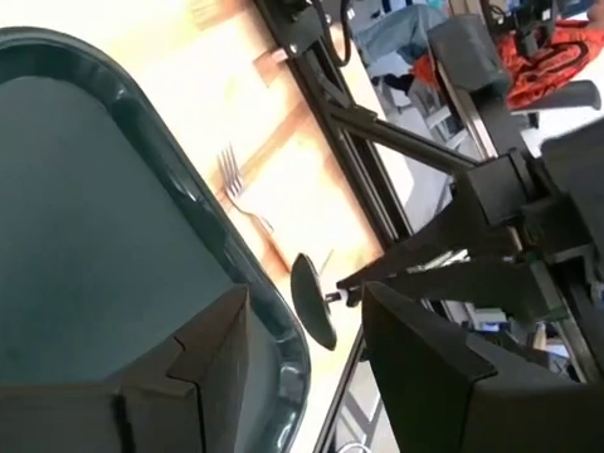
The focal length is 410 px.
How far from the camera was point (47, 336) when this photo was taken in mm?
219

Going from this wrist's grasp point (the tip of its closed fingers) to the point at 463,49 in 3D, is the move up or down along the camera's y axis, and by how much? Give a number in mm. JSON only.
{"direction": "up", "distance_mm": 91}

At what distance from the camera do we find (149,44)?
0.310 meters

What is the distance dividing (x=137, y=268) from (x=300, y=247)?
0.188 metres

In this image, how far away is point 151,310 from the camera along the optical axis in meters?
0.275

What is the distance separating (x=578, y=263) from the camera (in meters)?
0.166

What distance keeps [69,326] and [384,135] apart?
0.360 metres

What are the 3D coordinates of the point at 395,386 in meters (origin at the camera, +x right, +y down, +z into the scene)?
(0.019, 0.033, 0.086)

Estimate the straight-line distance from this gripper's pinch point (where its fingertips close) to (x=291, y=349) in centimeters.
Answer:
28.2

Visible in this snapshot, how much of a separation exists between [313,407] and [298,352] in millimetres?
67

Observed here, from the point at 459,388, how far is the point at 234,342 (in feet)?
0.133

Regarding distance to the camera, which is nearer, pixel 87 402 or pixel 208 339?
pixel 87 402

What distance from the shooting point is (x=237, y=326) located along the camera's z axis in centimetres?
8.0

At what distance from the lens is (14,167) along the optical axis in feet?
0.712

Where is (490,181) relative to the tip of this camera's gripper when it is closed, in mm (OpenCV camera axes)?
(73, -38, 58)

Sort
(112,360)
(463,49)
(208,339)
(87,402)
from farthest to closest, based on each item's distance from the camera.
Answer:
1. (112,360)
2. (463,49)
3. (208,339)
4. (87,402)

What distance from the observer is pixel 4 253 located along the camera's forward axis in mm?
207

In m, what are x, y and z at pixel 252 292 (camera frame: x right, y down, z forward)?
(-0.044, 0.057, 0.351)

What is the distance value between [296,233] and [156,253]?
17.0 cm

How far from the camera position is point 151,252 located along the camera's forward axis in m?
0.282

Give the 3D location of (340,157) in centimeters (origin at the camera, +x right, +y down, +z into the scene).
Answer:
(4.6, -8.4, 50.8)

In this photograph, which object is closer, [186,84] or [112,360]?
[112,360]

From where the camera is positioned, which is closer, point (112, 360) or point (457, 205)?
point (457, 205)

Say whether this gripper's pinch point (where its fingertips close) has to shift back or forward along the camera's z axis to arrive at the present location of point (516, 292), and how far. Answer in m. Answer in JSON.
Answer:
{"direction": "forward", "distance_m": 0.057}

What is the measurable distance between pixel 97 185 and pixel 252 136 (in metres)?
0.171

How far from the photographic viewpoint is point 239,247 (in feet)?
1.066

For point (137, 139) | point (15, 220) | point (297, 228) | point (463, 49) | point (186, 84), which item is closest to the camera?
point (463, 49)
